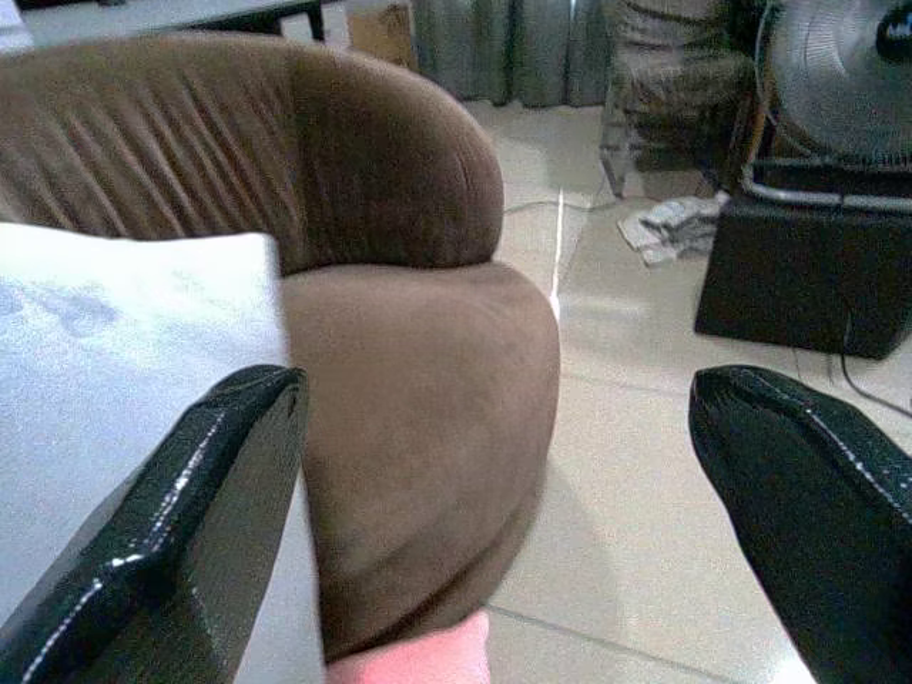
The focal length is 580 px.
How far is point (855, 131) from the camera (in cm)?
104.3
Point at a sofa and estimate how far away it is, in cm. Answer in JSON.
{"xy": [412, 372], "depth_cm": 65.8}
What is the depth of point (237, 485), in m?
0.070
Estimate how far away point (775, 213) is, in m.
1.084
